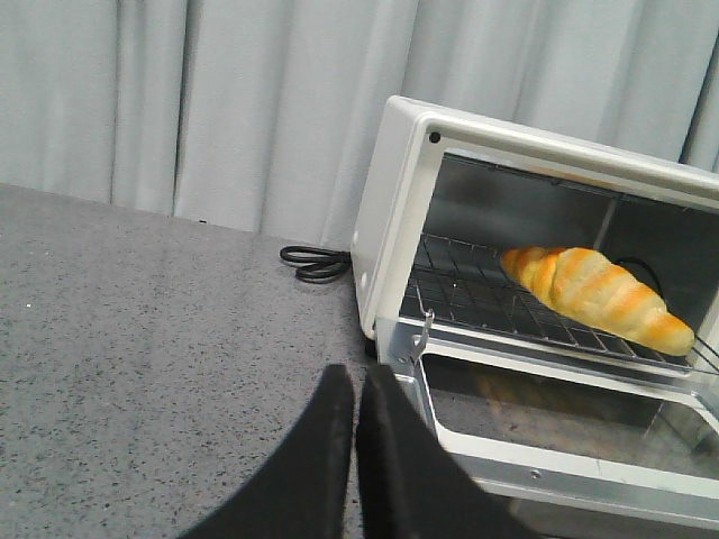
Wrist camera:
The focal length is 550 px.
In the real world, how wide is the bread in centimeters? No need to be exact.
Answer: around 5 cm
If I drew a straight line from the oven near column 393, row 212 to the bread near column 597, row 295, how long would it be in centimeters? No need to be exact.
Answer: around 17 cm
